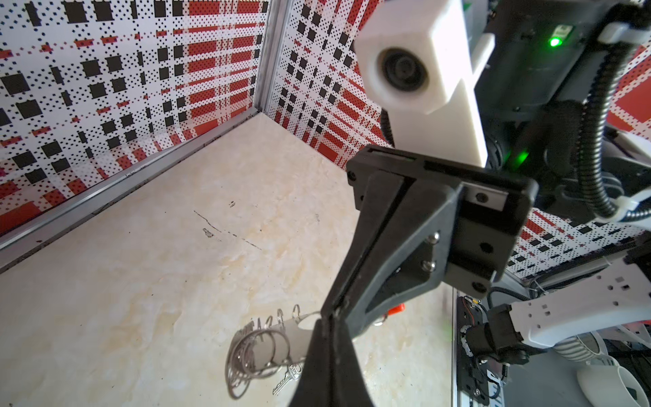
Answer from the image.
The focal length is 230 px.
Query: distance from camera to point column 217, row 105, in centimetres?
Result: 58.4 centimetres.
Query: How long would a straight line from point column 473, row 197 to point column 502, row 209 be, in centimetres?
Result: 1.4 centimetres.
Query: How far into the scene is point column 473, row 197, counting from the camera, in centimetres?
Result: 12.3 centimetres.
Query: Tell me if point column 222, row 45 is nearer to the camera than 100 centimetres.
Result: Yes.
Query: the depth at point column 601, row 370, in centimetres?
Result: 57.4 centimetres.
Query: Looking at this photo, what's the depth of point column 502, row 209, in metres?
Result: 0.116 metres.
